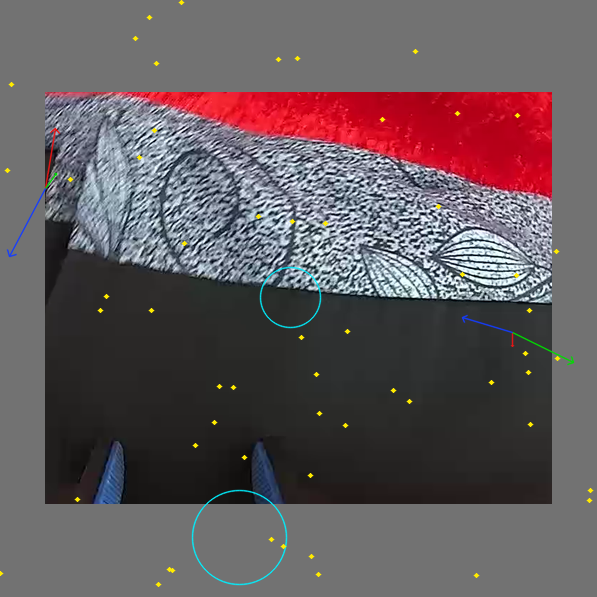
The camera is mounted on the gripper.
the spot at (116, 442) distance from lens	9.9 cm
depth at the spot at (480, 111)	18.7 cm
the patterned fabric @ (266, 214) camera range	13.6 cm
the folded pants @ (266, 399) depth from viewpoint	12.2 cm
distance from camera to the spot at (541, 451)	13.3 cm
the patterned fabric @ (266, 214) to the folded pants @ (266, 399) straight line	5.7 cm
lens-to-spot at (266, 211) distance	13.6 cm
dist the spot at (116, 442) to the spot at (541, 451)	14.1 cm
